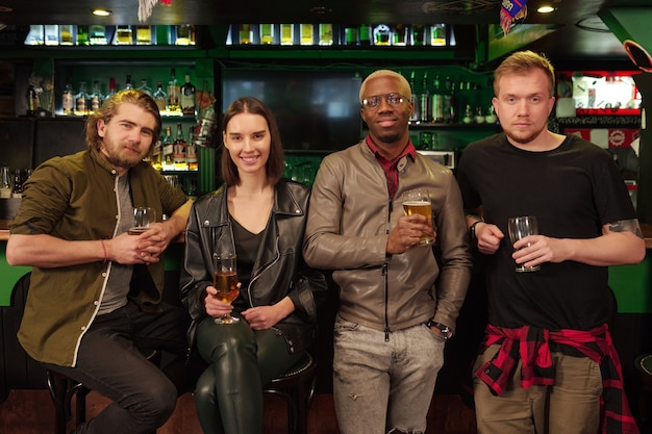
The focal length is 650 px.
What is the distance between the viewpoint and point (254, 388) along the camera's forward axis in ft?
6.65

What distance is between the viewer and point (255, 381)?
204 centimetres

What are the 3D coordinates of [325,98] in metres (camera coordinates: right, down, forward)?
(0.00, -1.10, 5.99)

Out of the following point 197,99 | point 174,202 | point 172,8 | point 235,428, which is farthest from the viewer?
point 197,99

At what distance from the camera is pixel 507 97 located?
7.00ft

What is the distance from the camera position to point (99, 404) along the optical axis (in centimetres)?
293

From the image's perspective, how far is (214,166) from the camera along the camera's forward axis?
589cm

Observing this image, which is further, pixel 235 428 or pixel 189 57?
pixel 189 57

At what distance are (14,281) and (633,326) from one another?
270cm

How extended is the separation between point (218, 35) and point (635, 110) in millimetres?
4125

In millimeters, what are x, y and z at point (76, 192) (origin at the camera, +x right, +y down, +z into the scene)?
(-884, -89, 2289)

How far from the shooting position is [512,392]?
2225 millimetres

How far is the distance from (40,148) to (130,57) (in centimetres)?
115

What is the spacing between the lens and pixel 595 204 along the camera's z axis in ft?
6.98

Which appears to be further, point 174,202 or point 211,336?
point 174,202

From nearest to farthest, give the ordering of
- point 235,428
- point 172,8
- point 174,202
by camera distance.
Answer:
point 235,428, point 174,202, point 172,8

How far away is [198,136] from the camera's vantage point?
18.2 feet

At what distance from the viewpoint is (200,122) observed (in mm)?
5621

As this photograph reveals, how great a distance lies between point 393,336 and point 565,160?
32.5 inches

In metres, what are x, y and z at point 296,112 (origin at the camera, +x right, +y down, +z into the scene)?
(-0.28, -0.97, 6.00)

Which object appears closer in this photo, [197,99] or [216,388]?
[216,388]

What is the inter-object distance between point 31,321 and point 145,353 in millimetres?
405

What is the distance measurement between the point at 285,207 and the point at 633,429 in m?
1.42
